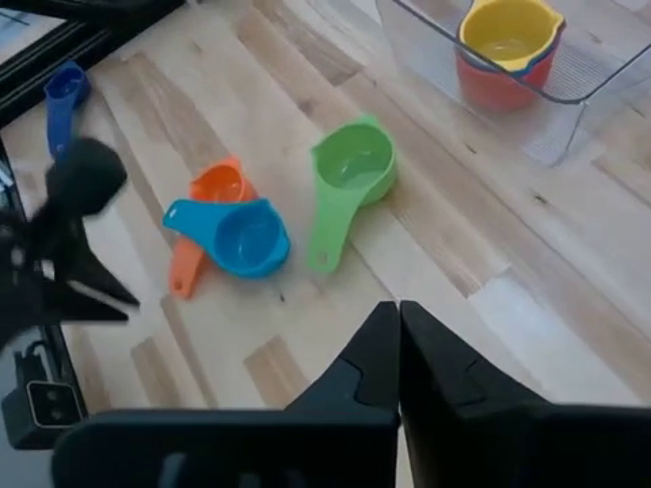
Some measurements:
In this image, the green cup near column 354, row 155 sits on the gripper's left.
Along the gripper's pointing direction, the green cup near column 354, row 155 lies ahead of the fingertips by 12.6 in.
